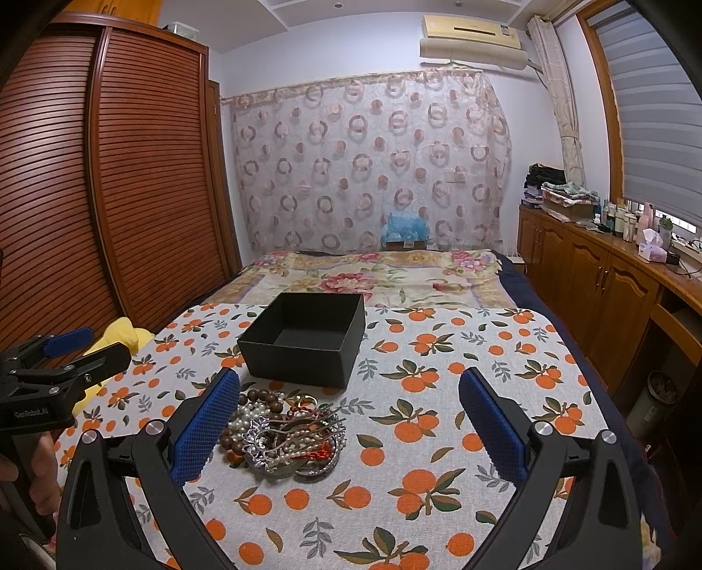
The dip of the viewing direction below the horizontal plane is 25 degrees.
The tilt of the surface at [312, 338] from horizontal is 1 degree.
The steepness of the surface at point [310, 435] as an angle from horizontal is 2 degrees.
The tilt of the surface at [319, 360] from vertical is 0 degrees.
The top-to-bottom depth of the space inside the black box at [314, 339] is 55 mm.
